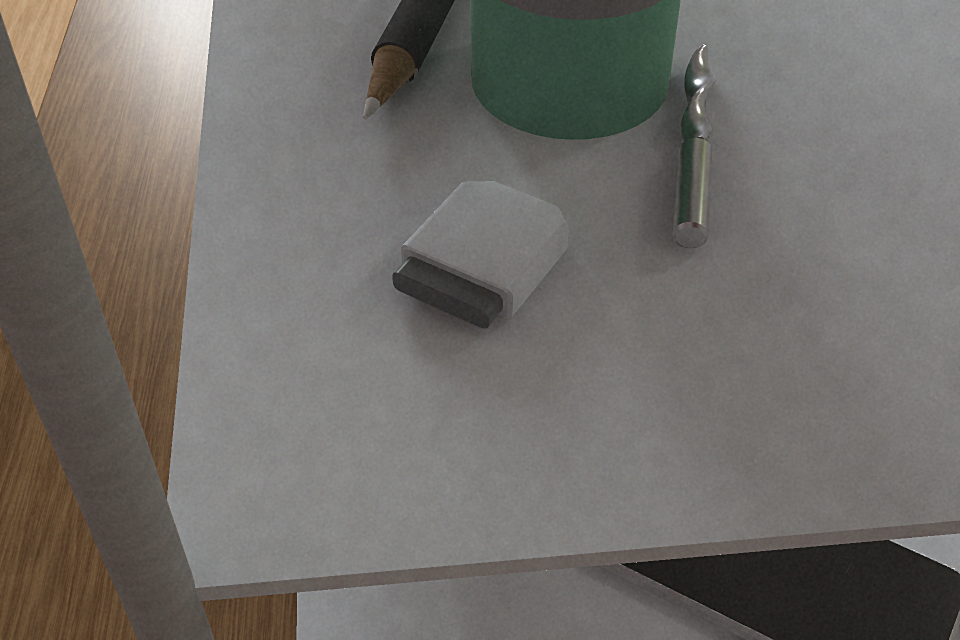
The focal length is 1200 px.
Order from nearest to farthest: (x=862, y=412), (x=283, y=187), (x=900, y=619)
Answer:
(x=862, y=412) → (x=283, y=187) → (x=900, y=619)

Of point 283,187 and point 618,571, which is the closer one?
point 283,187

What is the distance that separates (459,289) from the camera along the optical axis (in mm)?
292

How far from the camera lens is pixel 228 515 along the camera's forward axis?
10.16 inches

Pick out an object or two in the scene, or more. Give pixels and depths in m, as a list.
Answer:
- plug [482, 252]: 0.298 m

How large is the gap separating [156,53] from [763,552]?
519 millimetres

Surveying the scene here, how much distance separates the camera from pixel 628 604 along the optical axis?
0.514m

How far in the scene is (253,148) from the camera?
1.123ft

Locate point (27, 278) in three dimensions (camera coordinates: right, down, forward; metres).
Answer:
(-0.064, -0.006, 0.169)

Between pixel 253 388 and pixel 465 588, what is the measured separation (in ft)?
0.859

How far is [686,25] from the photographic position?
38.4cm

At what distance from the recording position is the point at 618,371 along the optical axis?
11.23 inches

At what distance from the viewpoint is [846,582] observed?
1.678ft

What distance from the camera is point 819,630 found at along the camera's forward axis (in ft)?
1.628

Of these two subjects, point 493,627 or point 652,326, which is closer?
point 652,326

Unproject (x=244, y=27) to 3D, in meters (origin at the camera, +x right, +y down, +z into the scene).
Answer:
(-0.075, -0.094, 0.384)

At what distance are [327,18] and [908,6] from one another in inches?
7.44

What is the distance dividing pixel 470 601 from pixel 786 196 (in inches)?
10.17
